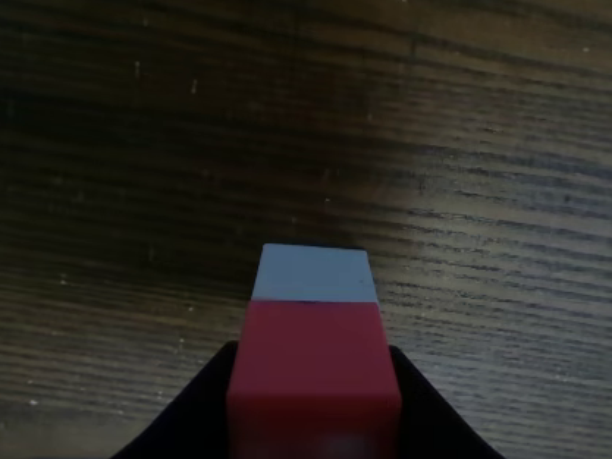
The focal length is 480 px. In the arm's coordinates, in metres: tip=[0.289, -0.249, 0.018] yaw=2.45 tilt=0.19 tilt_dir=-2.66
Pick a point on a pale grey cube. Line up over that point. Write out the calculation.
Pale grey cube: pixel (316, 274)
Going straight down, the gripper lands at: (305, 303)
Error right in the picture ~ 0.003 m
Error up in the picture ~ 0.015 m
Picture right, in the arm's axes = (cos(yaw), sin(yaw)) = (cos(2.45), sin(2.45)) = (-0.770, 0.638)
Picture up, in the arm's axes = (-sin(yaw), cos(yaw)) = (-0.638, -0.770)
Move = error right * picture right + error up * picture up = 0.003 * (-0.770, 0.638) + 0.015 * (-0.638, -0.770) = (-0.012, -0.010) m
New position = tip + move = (0.289, -0.249) + (-0.012, -0.010) = (0.277, -0.259) m
Distance to move = sqrt((-0.012)**2 + (-0.010)**2) = 0.016 m
Lined up already (within 0.02 m)? 0.016 < 0.02, so yes
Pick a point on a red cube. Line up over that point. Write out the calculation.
Red cube: pixel (313, 358)
Going straight down, the gripper lands at: (305, 303)
Error right in the picture ~ 0.001 m
Error up in the picture ~ 0.014 m (measured in the arm's xy plane; from this camera angle, the point appears below the landing spot)
Picture right, in the arm's axes = (cos(yaw), sin(yaw)) = (cos(2.45), sin(2.45)) = (-0.770, 0.638)
Picture up, in the arm's axes = (-sin(yaw), cos(yaw)) = (-0.638, -0.770)
Move = error right * picture right + error up * picture up = 0.001 * (-0.770, 0.638) + 0.014 * (-0.638, -0.770) = (-0.010, -0.010) m
New position = tip + move = (0.289, -0.249) + (-0.010, -0.010) = (0.279, -0.259) m
Distance to move = sqrt((-0.010)**2 + (-0.010)**2) = 0.014 m
Lined up already (within 0.02 m)? 0.014 < 0.02, so yes
